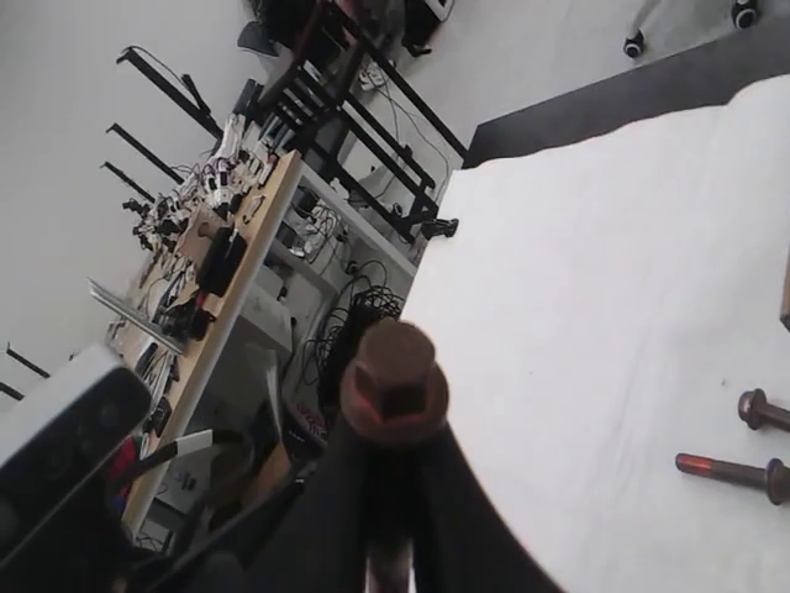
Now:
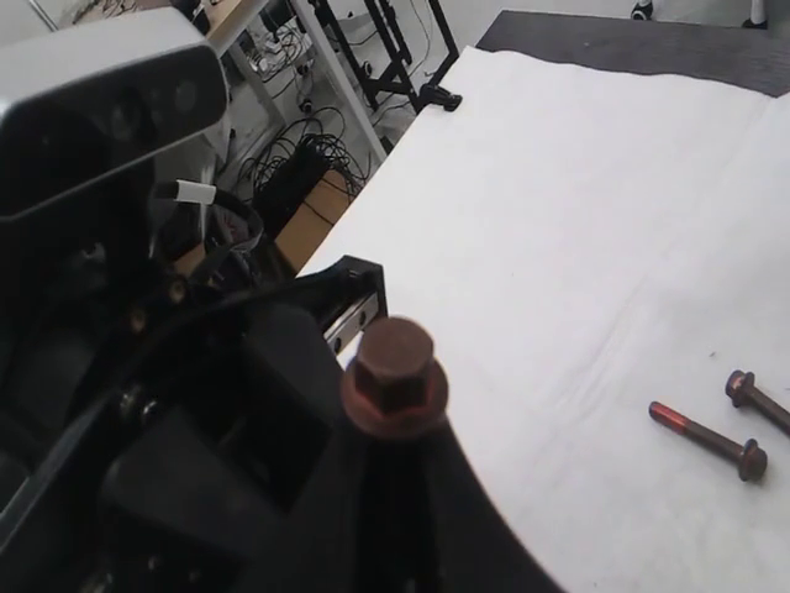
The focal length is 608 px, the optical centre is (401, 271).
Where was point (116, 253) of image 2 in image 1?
[95, 556]
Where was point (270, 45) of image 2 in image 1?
[310, 227]
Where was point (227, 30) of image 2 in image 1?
[262, 236]
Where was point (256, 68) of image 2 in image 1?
[302, 253]
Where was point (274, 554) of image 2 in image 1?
on the gripper
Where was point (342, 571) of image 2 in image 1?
on the gripper
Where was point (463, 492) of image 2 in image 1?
on the gripper
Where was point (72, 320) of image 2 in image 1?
out of view
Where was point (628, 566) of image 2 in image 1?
out of view
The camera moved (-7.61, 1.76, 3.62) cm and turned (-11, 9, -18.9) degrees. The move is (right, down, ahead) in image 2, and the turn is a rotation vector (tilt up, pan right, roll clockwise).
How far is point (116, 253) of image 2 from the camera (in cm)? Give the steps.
Match in image 1: (95, 556)
Lens distortion: small
With the camera's turn undone = (95, 556) rotated by (11, -9, 18.9) degrees = (-77, 315)
Disparity in x = -77 - 116 = -193 px
Pixels from centre = -77 - 401 = -478 px
Depth = (focal length * move right - pixels from centre * move ahead) / disparity = (608 * (-7.61) - (-478) * 3.62) / (-193) = (-4626.88 - (-1730.36)) / (-193) = -2896.52 / (-193) = 15.0 cm
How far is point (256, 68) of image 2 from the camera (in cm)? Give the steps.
Match in image 1: (302, 253)
Lens distortion: small
With the camera's turn undone = (302, 253) rotated by (11, -9, 18.9) degrees = (230, 83)
Disparity in x = 230 - 256 = -26 px
Pixels from centre = 230 - 401 = -171 px
Depth = (focal length * move right - pixels from centre * move ahead) / disparity = (608 * (-7.61) - (-171) * 3.62) / (-26) = (-4626.88 - (-619.02)) / (-26) = -4007.86 / (-26) = 154.1 cm
